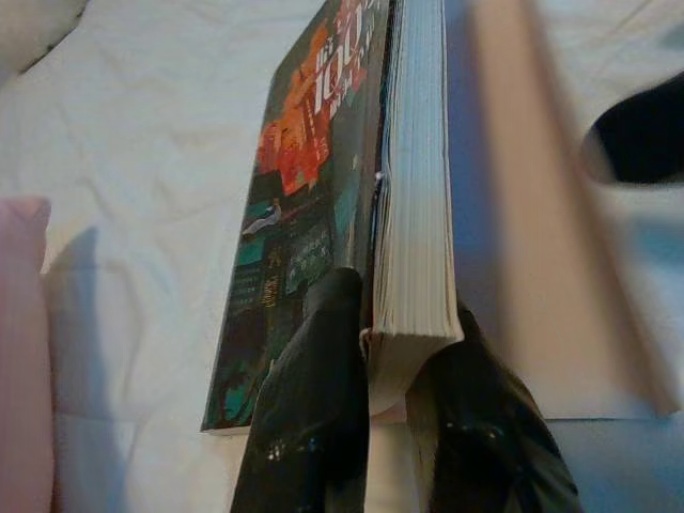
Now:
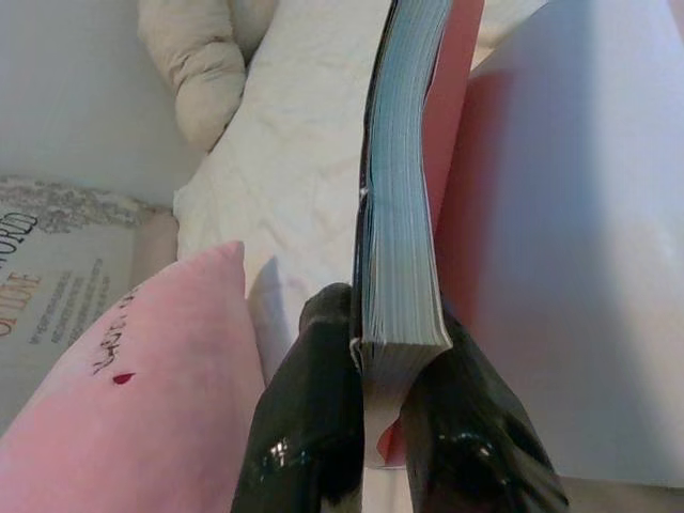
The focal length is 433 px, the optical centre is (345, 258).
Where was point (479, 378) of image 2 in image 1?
on the gripper
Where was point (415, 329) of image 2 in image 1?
moved
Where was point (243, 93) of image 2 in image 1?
[81, 14]
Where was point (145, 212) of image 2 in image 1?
out of view
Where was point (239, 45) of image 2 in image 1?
out of view
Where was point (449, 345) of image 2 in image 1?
on the gripper
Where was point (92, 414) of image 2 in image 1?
out of view
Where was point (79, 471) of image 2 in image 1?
out of view
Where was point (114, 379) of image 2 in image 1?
out of view
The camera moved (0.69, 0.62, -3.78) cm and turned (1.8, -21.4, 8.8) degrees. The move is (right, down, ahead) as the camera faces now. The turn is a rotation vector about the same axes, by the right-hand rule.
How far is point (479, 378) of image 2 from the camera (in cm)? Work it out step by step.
Same point in image 1: it moves with the camera, so can't triangulate
Depth by eye: about 6.2 cm
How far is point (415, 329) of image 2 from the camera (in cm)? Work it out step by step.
Same point in image 1: it moved, so can't triangulate
Depth by eye: about 6.4 cm
